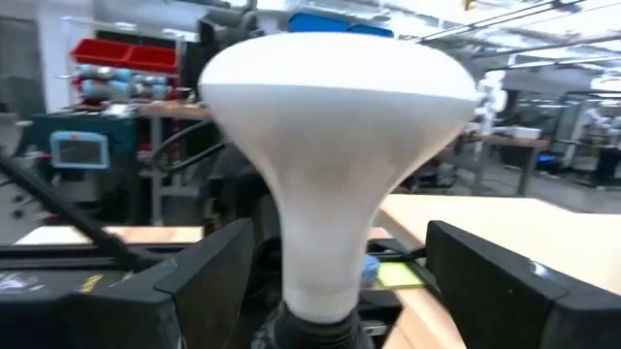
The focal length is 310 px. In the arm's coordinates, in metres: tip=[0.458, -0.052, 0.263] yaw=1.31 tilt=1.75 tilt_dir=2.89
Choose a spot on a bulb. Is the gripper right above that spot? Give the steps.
Bulb: at (340, 106)
Spot straight below the gripper: (343, 228)
Gap right in the image ≈ -0.007 m
Gap up in the image ≈ -0.017 m (as if seen from straight overhead; perspective puts the point's pixel above the landing spot)
Image right, in the arm's axes = (cos(yaw), sin(yaw)) = (cos(1.31), sin(1.31)) = (0.258, 0.966)
Image up, in the arm's axes = (-sin(yaw), cos(yaw)) = (-0.966, 0.258)
Move = gap right × image right + gap up × image up = -0.007 × (0.258, 0.966) + (-0.017) × (-0.966, 0.258) = (0.015, -0.011) m
Target = tip + move = (0.458, -0.052) + (0.015, -0.011) = (0.473, -0.063) m
Distance to move = √(0.015² + (-0.011)²) = 0.019 m
Lined up (within 0.02 m)? 0.019 < 0.02, so yes
